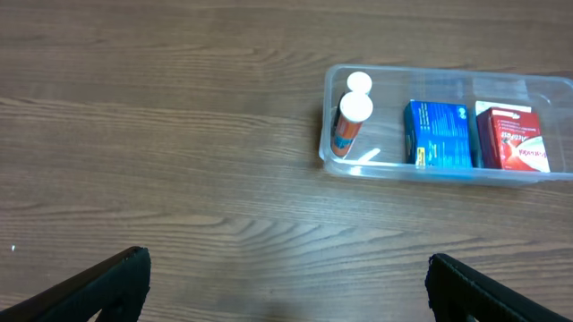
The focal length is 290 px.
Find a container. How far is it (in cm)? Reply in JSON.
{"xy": [530, 90], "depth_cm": 37.7}
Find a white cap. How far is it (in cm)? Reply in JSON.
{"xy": [356, 105], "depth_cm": 30.5}
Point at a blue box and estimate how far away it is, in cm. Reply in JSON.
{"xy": [434, 120], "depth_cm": 41.4}
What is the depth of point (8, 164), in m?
0.429
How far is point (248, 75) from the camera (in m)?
0.474
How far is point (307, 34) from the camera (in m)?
0.498
